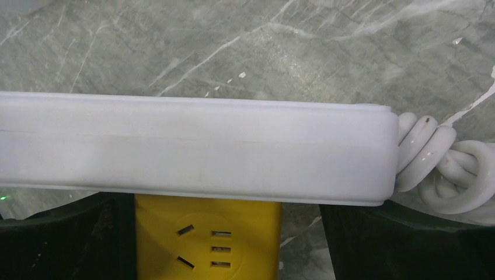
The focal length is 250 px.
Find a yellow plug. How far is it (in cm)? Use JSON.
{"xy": [208, 238], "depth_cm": 9.3}
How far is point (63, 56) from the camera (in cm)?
23.1
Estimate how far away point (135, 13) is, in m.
0.196
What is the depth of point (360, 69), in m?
0.141
